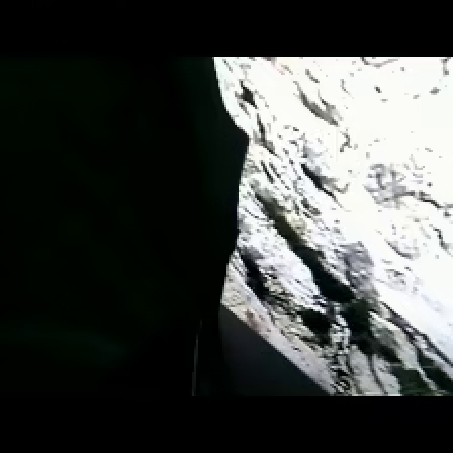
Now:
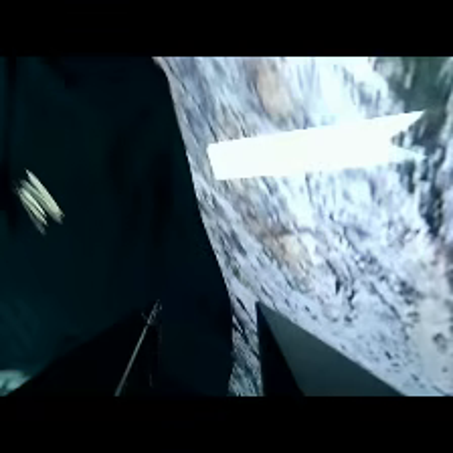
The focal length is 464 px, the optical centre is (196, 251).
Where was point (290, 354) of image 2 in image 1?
on the gripper
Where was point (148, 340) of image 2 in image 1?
on the gripper
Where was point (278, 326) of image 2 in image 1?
on the gripper
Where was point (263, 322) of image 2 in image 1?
on the gripper
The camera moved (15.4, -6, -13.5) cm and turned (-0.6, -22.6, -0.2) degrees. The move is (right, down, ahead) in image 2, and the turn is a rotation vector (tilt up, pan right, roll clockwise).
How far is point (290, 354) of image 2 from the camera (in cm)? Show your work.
Match in image 1: it moves with the camera, so can't triangulate
Depth by eye ≈ 12.2 cm
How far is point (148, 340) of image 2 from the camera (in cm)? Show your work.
Match in image 1: it moves with the camera, so can't triangulate
Depth by eye ≈ 14.3 cm
